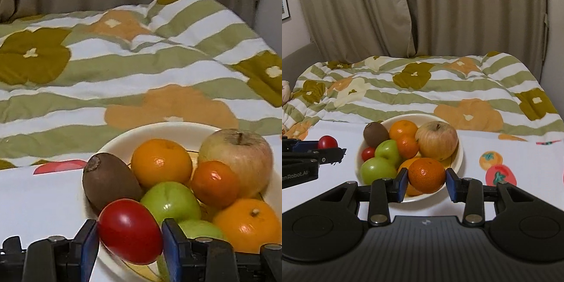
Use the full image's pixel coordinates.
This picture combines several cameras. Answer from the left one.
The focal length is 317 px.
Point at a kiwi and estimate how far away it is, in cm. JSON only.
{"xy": [110, 181], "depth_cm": 25.9}
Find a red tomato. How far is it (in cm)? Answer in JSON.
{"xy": [131, 231], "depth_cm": 13.8}
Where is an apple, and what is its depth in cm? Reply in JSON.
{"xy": [237, 158], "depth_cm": 26.6}
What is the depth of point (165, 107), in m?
0.714
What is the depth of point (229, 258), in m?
0.092
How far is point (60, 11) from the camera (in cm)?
117.9
